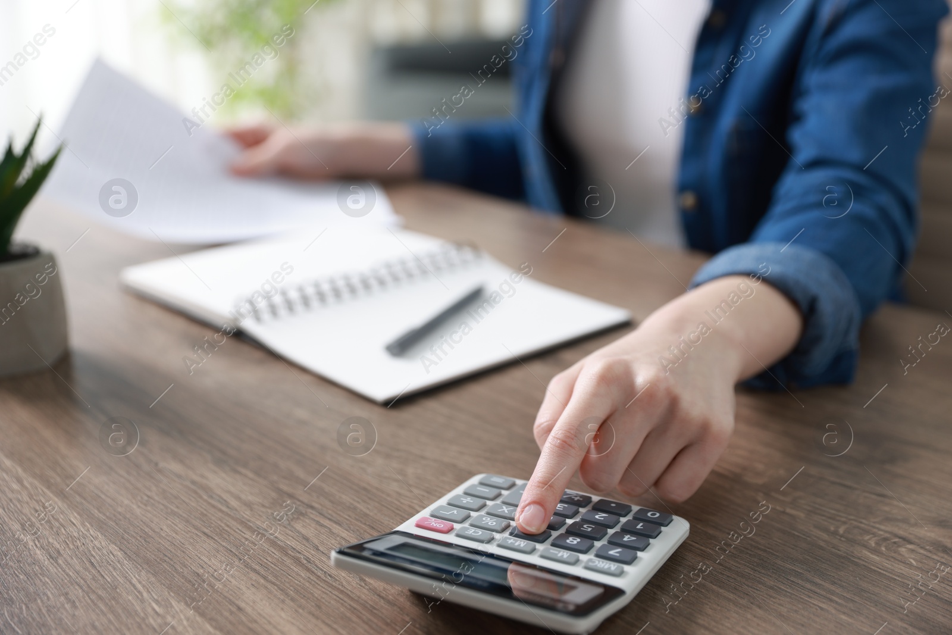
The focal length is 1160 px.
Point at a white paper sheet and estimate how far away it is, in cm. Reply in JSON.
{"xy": [180, 174], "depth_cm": 86.5}
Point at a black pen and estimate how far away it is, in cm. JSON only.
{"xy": [431, 324], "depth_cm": 63.2}
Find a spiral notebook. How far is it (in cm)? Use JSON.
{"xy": [368, 306], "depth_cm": 66.7}
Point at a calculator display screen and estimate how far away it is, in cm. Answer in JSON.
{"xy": [485, 573], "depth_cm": 43.1}
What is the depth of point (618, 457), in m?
0.484
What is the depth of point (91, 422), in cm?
54.7
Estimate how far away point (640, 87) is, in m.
0.951
